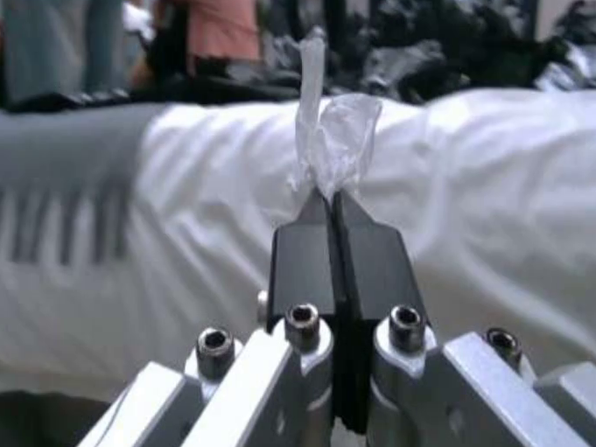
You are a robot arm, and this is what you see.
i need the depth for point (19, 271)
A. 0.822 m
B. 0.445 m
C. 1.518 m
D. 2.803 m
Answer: B
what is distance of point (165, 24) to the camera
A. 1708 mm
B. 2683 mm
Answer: A
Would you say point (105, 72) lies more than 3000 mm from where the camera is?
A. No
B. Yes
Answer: A
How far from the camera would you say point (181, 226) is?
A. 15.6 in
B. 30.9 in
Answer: A
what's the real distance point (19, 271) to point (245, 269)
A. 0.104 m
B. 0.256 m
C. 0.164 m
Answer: B
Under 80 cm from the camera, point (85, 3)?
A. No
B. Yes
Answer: A
